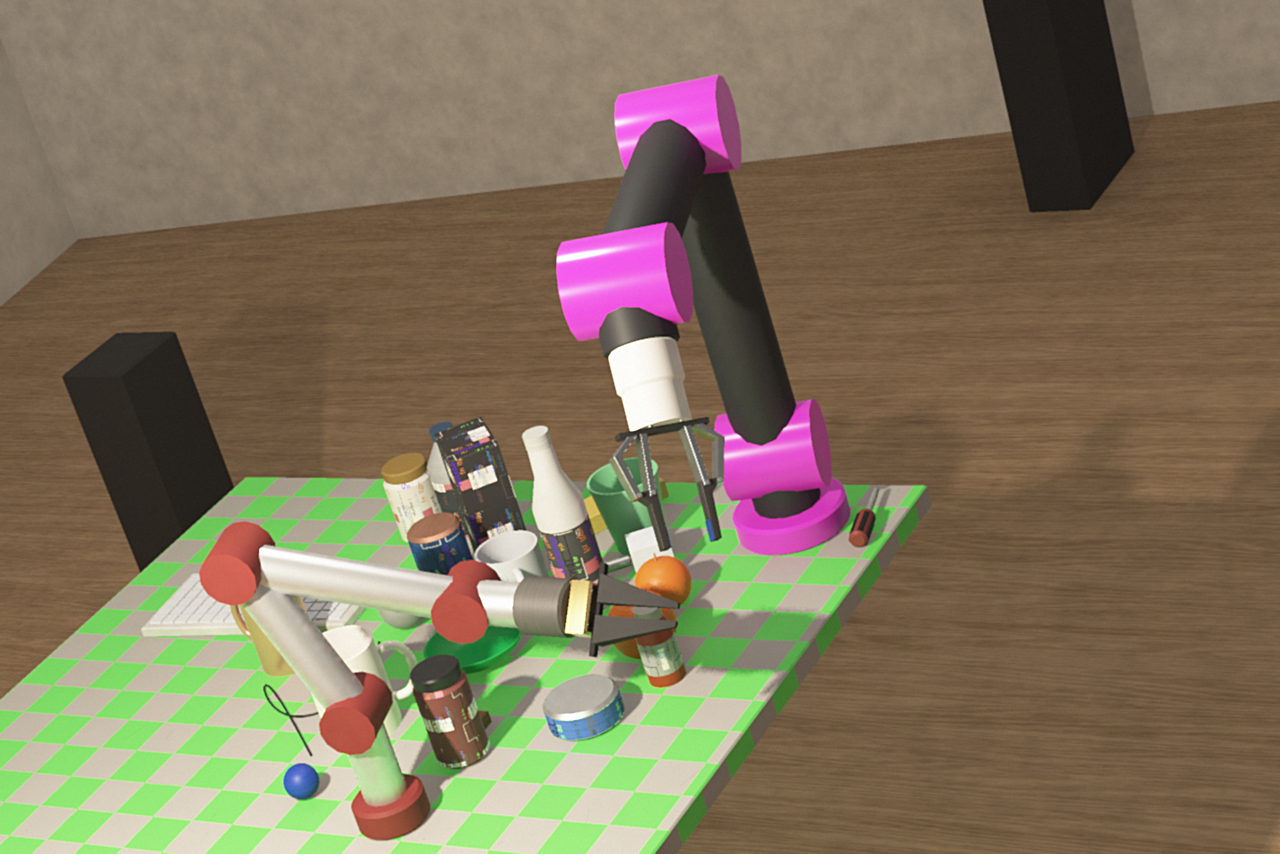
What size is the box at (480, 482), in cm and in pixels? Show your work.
Actual size ≈ 14.1 cm
Edges: (461, 424), (498, 534)
Size in pixels = √((498 - 461)² + (534 - 424)²) = 116 px
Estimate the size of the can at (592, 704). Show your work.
Actual size ≈ 8.4 cm
Edges: (546, 720), (620, 695)
Size in pixels = √((620 - 546)² + (720 - 695)²) = 78 px
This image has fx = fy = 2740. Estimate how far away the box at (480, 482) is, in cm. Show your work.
Depth = focal length · actual size / size in pixels = 2740 · 14.1 / 116 = 333.1 cm
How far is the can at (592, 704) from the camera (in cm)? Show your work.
Depth = focal length · actual size / size in pixels = 2740 · 8.4 / 78 = 295.1 cm
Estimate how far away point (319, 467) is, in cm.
553.8
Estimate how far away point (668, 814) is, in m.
2.781
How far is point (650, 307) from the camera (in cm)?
276.7
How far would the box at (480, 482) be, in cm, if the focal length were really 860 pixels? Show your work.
Depth = focal length · actual size / size in pixels = 860 · 14.1 / 116 = 104.5 cm
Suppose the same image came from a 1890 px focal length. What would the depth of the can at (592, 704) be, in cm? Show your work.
Depth = focal length · actual size / size in pixels = 1890 · 8.4 / 78 = 203.5 cm
